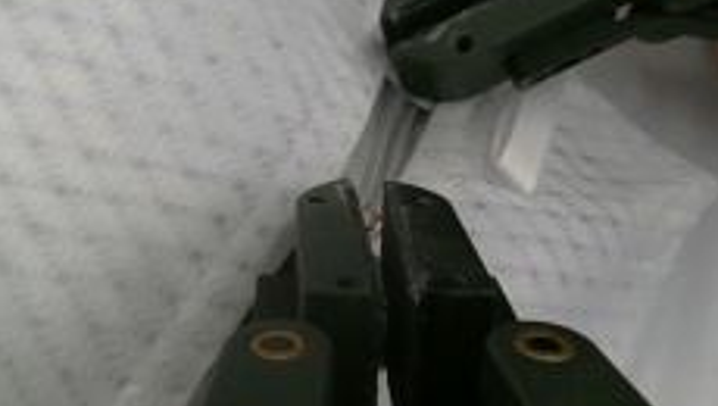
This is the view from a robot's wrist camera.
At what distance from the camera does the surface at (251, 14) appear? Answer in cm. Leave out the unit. 12.3
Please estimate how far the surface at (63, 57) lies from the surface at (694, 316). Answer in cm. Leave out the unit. 15.3
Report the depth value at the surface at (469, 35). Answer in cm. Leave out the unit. 12.1
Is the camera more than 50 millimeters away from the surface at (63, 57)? Yep.
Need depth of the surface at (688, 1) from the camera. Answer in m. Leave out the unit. 0.112
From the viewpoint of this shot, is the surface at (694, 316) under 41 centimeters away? Yep.
